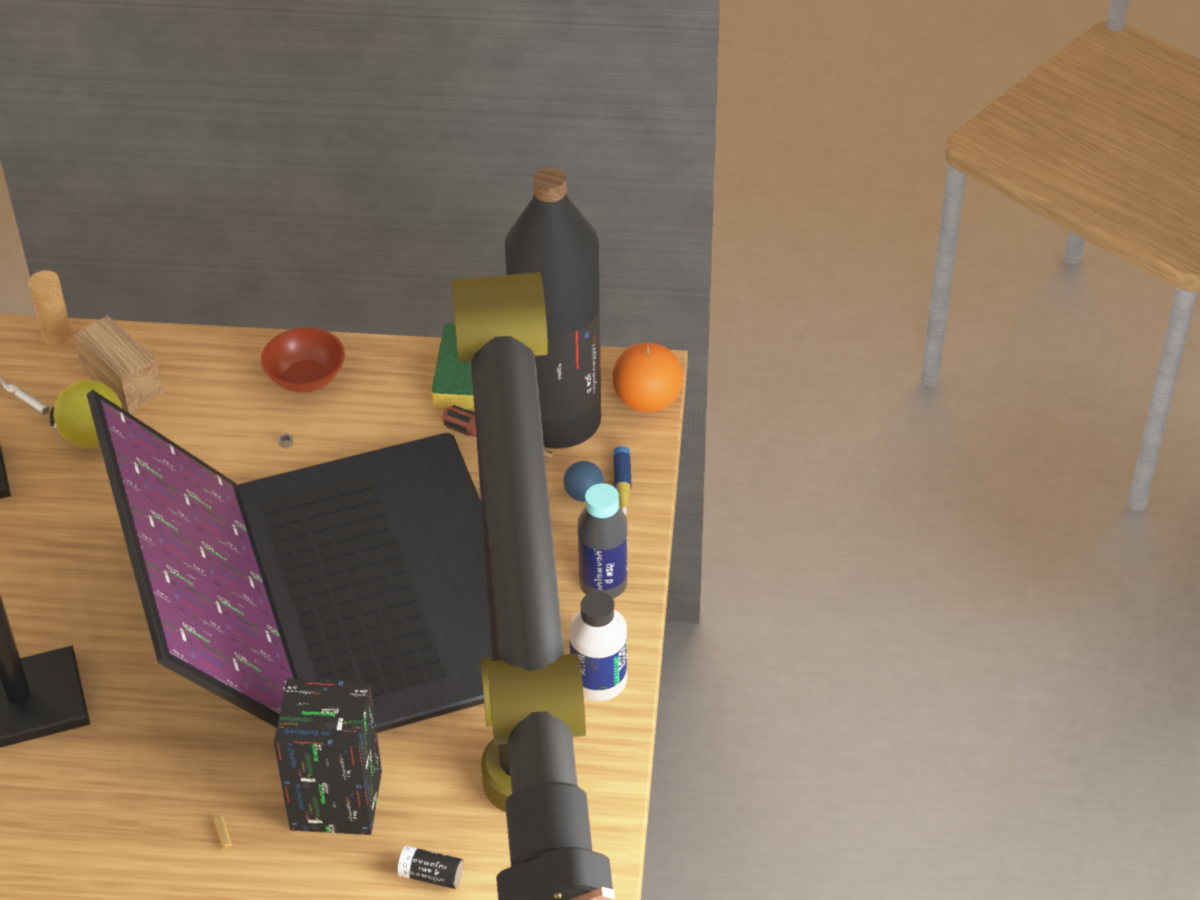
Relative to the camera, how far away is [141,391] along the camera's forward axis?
2.346m

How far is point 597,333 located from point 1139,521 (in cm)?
140.8

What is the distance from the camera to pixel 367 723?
1947mm

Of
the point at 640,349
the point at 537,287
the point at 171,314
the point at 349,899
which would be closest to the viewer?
the point at 537,287

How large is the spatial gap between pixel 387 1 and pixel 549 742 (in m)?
1.206

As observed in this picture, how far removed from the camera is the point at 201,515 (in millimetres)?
2148

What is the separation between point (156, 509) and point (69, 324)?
0.424m

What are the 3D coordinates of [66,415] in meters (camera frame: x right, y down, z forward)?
(-0.521, -0.034, 2.275)

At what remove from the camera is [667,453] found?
2.306m

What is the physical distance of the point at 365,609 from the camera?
7.070ft

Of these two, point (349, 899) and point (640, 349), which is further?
point (640, 349)

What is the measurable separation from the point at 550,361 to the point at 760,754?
1043mm

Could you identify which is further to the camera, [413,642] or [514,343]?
[413,642]

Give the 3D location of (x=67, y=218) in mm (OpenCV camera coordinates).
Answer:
(-643, -279, 2810)

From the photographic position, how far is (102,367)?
2.341 metres

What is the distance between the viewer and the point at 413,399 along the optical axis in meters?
2.361

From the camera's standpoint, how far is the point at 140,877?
1.972m
